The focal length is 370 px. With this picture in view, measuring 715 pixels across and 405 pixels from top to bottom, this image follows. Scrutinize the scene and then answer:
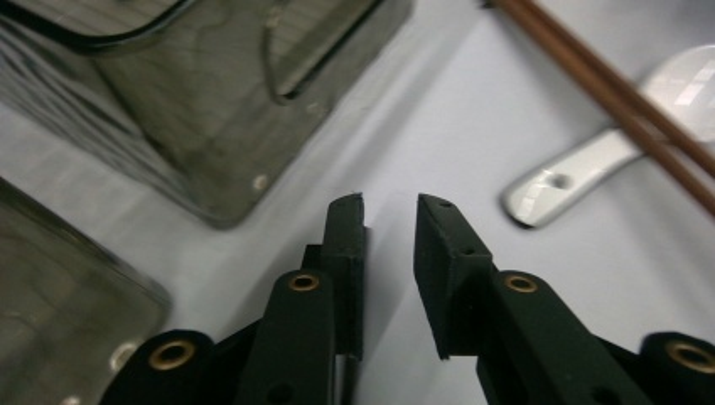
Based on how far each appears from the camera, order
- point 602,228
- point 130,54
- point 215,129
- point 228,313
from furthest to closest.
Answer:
point 602,228
point 228,313
point 215,129
point 130,54

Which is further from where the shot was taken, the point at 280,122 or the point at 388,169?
the point at 388,169

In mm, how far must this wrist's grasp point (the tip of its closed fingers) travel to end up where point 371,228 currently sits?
19

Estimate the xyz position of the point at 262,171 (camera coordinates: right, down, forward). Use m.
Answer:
(-0.032, -0.010, 0.123)

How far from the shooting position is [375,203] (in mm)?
137

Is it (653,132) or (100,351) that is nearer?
(100,351)

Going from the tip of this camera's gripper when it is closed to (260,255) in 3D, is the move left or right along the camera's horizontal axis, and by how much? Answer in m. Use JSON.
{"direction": "left", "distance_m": 0.043}

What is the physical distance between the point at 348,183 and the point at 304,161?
2.0 cm

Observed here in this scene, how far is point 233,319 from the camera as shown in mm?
115

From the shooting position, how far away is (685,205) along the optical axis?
0.143 metres

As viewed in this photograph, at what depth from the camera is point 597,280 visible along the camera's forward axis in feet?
0.416

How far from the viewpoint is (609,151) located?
137 millimetres

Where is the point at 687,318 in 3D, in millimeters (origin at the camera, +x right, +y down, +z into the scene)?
(111, 39, 122)

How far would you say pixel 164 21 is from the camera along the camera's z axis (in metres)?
0.064

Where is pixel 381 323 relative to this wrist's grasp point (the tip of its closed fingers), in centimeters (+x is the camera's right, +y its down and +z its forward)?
(-0.2, 3.1, 0.3)

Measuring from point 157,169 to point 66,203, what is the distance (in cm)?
5.5

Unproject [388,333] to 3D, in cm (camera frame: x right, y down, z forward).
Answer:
(1.0, 4.1, 11.6)

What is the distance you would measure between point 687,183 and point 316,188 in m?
0.129

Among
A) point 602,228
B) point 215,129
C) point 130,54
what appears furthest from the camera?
point 602,228

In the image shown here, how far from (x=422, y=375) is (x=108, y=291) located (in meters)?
0.095

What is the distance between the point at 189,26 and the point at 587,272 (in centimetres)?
14.0

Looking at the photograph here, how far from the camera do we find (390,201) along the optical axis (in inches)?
5.40

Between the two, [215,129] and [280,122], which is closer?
[215,129]

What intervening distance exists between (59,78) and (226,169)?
42 millimetres

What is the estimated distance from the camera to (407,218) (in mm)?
134

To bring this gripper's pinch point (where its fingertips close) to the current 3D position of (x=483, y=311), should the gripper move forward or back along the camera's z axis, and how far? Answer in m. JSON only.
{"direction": "back", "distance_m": 0.040}

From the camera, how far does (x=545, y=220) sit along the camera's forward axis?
13.2 centimetres
